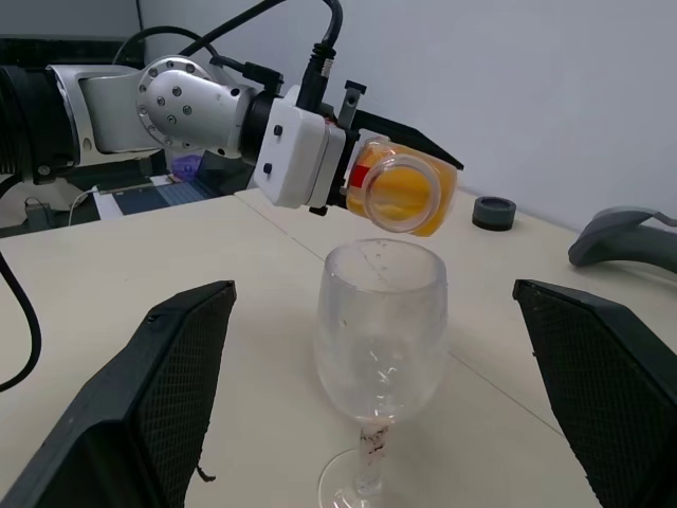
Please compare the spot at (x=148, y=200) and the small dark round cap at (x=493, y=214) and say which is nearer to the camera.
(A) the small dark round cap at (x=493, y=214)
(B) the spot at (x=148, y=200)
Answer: A
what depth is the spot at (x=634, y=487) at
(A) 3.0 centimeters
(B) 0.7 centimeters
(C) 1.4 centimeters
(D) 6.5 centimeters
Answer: D
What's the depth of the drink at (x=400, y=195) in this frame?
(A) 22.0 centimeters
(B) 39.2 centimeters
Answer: A
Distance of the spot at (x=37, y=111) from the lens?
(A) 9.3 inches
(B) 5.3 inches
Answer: A
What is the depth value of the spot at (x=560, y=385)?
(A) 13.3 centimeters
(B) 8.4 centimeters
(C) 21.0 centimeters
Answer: B
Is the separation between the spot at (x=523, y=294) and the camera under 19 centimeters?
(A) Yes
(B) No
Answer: A
